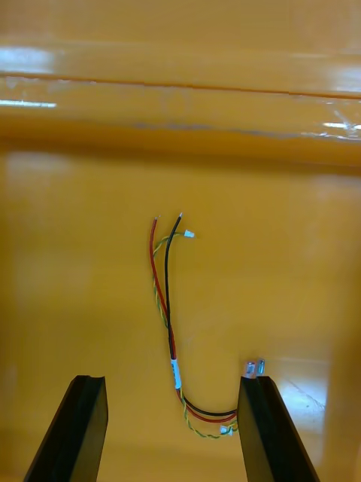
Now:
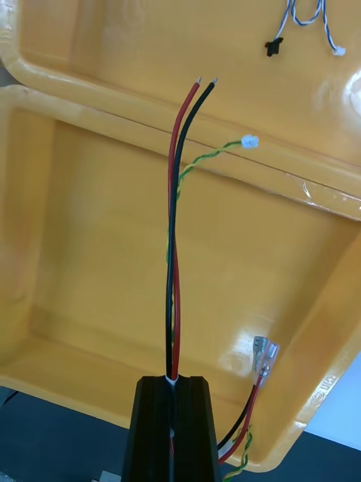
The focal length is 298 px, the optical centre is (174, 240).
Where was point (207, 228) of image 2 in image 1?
[199, 244]
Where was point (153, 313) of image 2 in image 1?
[153, 394]
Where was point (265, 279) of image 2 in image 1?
[305, 302]
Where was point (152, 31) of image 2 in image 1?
out of view
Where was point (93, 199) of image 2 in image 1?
[28, 242]
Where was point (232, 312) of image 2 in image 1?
[269, 366]
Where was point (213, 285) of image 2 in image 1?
[231, 329]
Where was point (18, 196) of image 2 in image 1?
out of view
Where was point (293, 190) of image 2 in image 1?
[320, 119]
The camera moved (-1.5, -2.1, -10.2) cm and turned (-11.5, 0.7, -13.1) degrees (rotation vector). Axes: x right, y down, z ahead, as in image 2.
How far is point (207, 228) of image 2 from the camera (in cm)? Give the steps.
In image 1: (199, 244)
Lens distortion: small
With the camera's turn undone = (199, 244) rotated by (11.5, -0.7, 13.1) degrees = (201, 189)
Disparity in y = 189 - 228 = -39 px
Pixels from centre = 189 - 240 = -51 px
Depth = (focal length * move down - pixels from centre * move ahead) / disparity = (298 * (-2.1) - (-51) * (-10.2)) / (-39) = (-625.8 - 520.2) / (-39) = -1146 / (-39) = 29.4 cm
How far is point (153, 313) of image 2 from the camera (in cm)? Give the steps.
In image 1: (153, 394)
Lens distortion: small
With the camera's turn undone = (153, 394) rotated by (11.5, -0.7, 13.1) degrees = (126, 317)
Disparity in x = 126 - 153 = -27 px
Pixels from centre = 126 - 174 = -48 px
Depth = (focal length * move right - pixels from centre * move ahead) / disparity = (298 * (-1.5) - (-48) * (-10.2)) / (-27) = (-447 - 489.6) / (-27) = -936.6 / (-27) = 34.7 cm
